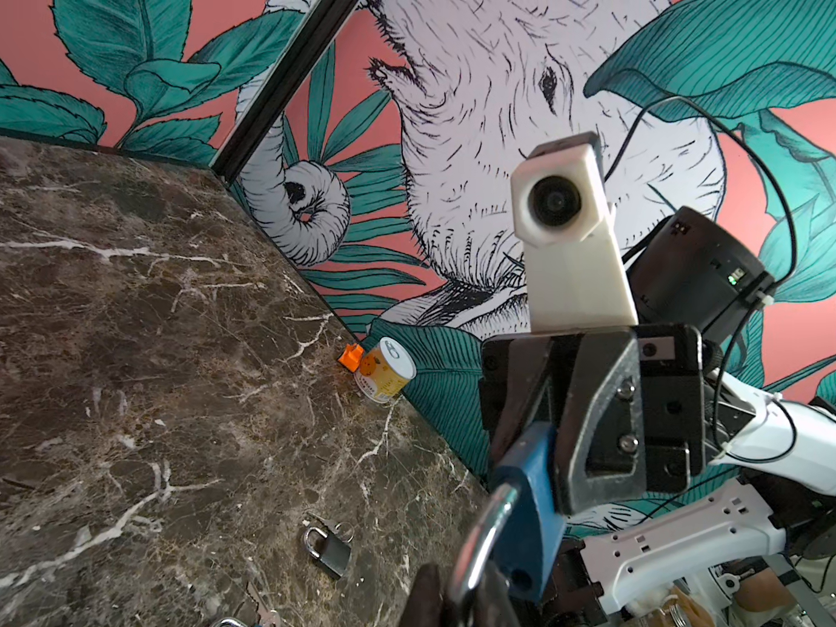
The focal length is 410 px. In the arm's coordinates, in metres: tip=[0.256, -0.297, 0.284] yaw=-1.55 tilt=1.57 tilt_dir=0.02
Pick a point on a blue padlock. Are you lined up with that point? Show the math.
Blue padlock: at (526, 503)
Where the gripper would land if lowered vertically: (449, 586)
Error right in the image ≈ 0.012 m
Error up in the image ≈ 0.021 m
Image right, in the arm's axes = (cos(yaw), sin(yaw)) = (cos(-1.55), sin(-1.55)) = (0.021, -1.000)
Image up, in the arm's axes = (-sin(yaw), cos(yaw)) = (1.000, 0.021)
Move = error right × image right + error up × image up = 0.012 × (0.021, -1.000) + 0.021 × (1.000, 0.021) = (0.021, -0.012) m
Goal = tip + move = (0.256, -0.297) + (0.021, -0.012) = (0.277, -0.309) m
Distance to move = √(0.021² + (-0.012)²) = 0.024 m
Lined up (within 0.02 m)? 0.024 ≥ 0.02, so no
